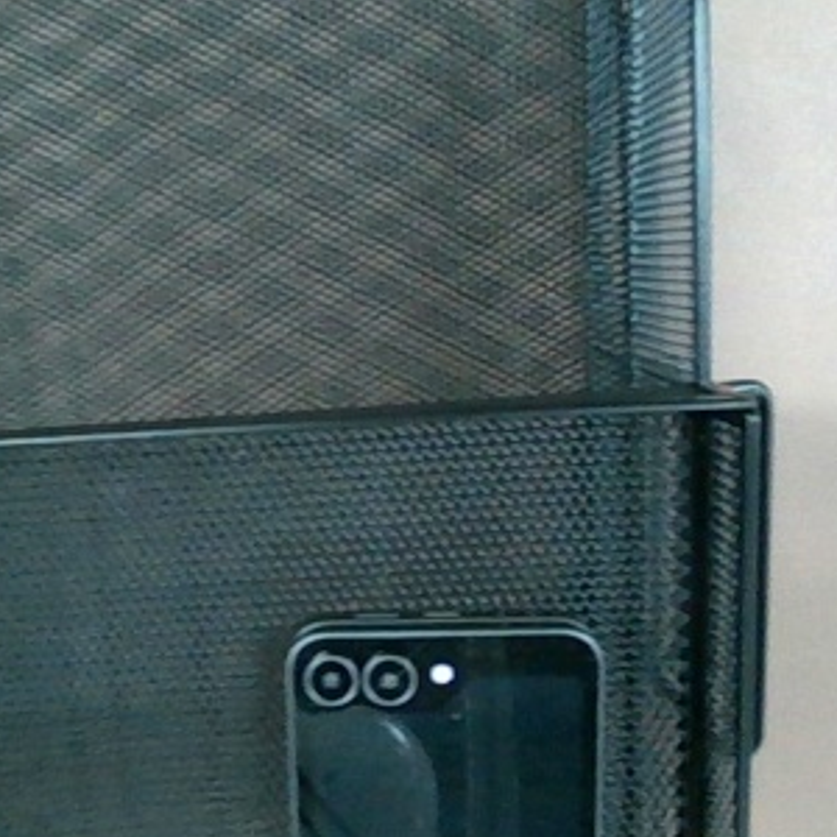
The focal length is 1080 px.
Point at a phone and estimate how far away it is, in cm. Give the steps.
Location: (442, 732)
Edge pixels: (294, 788), (595, 788)
Size in the image = 595 - 294 = 301 px
Actual size: about 7.0 cm
Depth = focal length * actual size / size in the image = 1080 * 7.0 / 301 = 25.1 cm
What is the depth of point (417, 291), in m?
0.36
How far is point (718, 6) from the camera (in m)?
0.34
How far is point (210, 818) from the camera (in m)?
0.40
